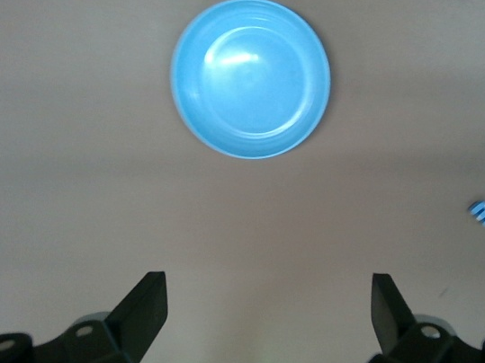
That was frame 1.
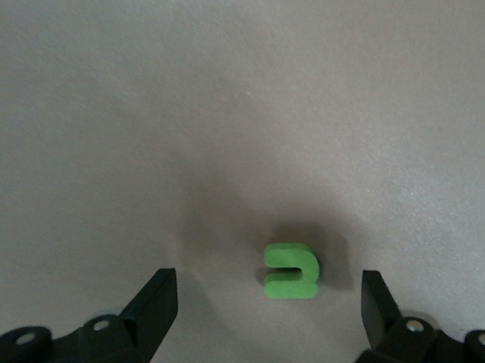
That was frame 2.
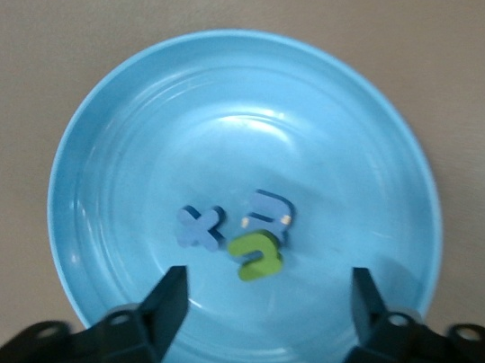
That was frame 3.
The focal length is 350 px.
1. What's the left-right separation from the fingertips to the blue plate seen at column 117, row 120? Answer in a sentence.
Relative to the jaws, the side-to-side position of the blue plate seen at column 117, row 120 is 7.9 centimetres left.
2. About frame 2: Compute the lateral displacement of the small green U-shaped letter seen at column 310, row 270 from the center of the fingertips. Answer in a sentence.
Laterally, the small green U-shaped letter seen at column 310, row 270 lies away from the gripper tips by 1.9 centimetres right.
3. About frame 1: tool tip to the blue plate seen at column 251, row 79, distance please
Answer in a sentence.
The blue plate seen at column 251, row 79 sits 33.6 centimetres from the gripper's fingertips.
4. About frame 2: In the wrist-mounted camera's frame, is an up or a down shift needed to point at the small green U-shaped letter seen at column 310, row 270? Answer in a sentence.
In the gripper's camera frame, the direction toward the small green U-shaped letter seen at column 310, row 270 is up.
